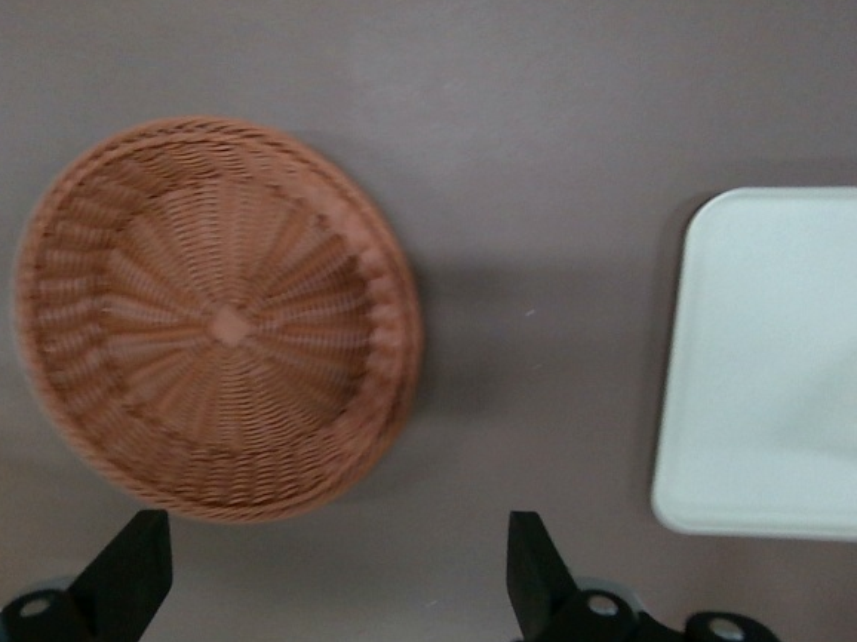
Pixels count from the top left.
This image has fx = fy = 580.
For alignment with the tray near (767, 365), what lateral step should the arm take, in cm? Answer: Right by 29.6 cm.
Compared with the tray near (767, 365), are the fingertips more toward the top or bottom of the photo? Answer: Bottom.
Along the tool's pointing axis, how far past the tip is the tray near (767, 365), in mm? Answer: 261 mm.
